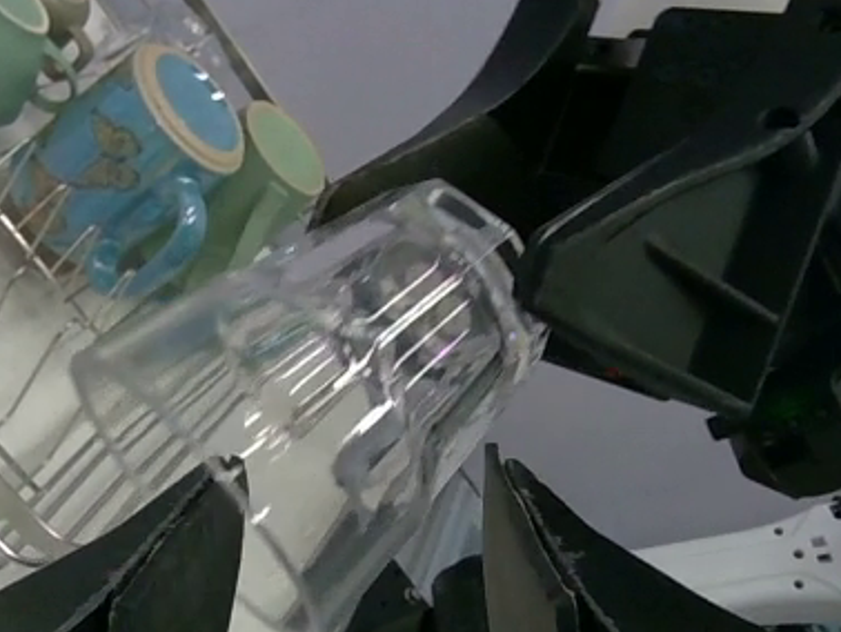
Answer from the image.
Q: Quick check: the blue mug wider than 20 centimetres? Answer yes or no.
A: No
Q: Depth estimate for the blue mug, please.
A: 47.4 centimetres
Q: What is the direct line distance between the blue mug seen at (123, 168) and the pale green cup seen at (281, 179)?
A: 10.8 centimetres
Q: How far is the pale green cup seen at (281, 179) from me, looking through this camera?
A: 54.9 centimetres
